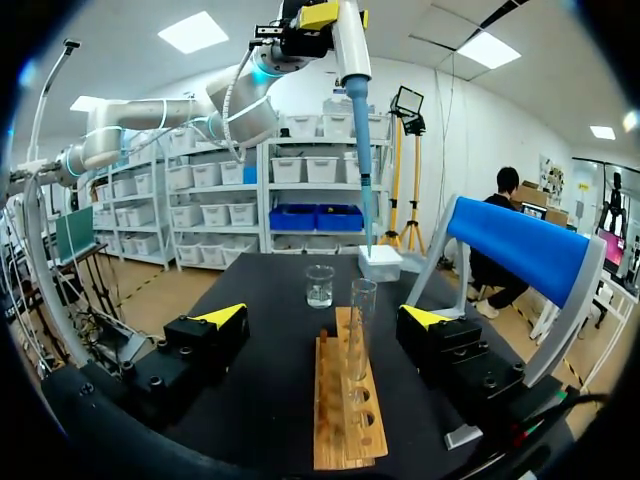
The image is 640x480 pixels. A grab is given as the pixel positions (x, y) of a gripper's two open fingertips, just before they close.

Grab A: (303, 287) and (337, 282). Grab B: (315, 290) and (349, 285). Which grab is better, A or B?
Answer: A

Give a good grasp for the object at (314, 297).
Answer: [[301, 283], [338, 283]]

